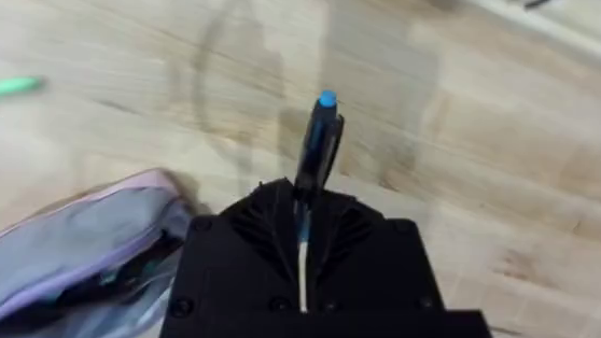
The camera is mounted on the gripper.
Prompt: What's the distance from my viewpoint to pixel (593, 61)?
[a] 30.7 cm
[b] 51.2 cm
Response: a

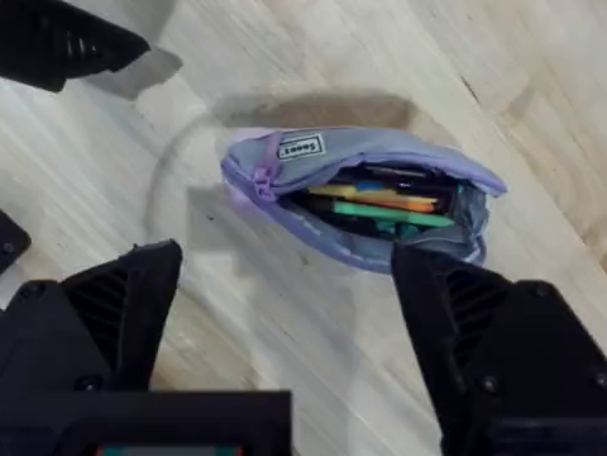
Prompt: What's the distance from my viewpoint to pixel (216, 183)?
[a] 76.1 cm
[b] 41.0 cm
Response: b

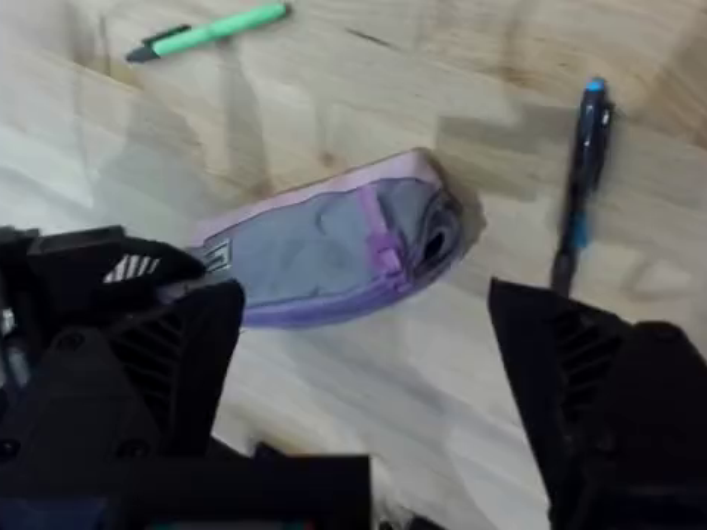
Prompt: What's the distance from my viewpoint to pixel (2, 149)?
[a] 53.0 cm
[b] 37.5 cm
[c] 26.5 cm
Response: a

